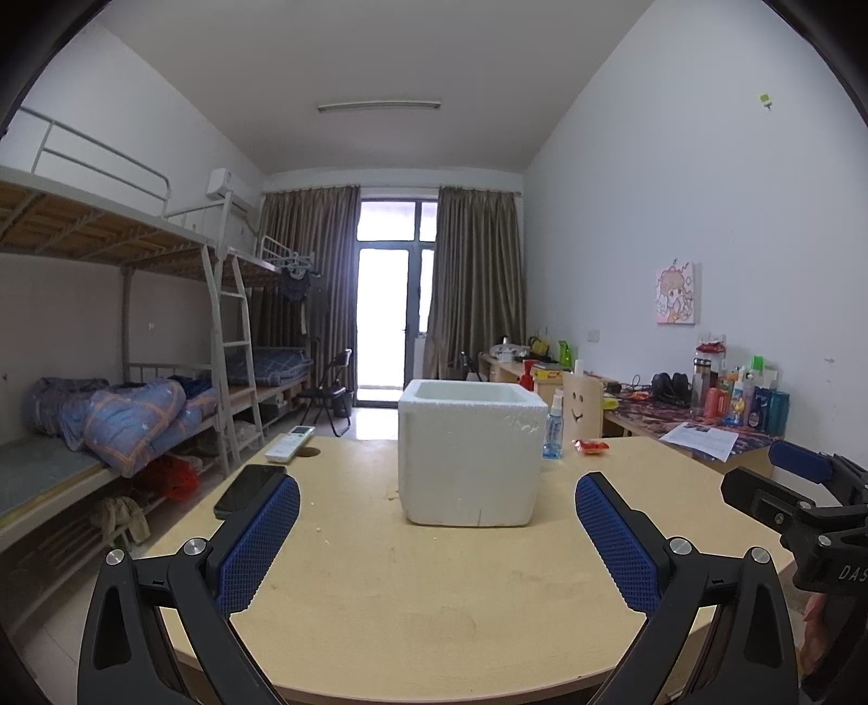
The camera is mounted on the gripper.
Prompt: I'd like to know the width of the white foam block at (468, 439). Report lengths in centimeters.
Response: roughly 16.7 cm

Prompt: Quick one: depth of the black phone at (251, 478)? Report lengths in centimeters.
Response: 44.2 cm, roughly.

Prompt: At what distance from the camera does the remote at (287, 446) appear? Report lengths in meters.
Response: 0.578 m, roughly.

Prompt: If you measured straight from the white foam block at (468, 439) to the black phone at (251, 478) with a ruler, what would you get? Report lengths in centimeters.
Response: Somewhere around 33.9 cm.

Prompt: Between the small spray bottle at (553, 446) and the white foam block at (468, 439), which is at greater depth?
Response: The small spray bottle is farther.

